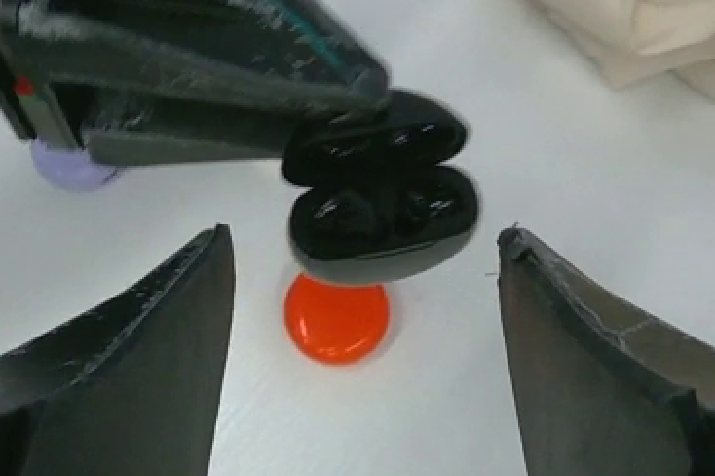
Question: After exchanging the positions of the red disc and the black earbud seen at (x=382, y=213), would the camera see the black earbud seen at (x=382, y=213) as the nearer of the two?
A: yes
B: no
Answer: B: no

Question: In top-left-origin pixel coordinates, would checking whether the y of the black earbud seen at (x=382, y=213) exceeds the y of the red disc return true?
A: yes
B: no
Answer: B: no

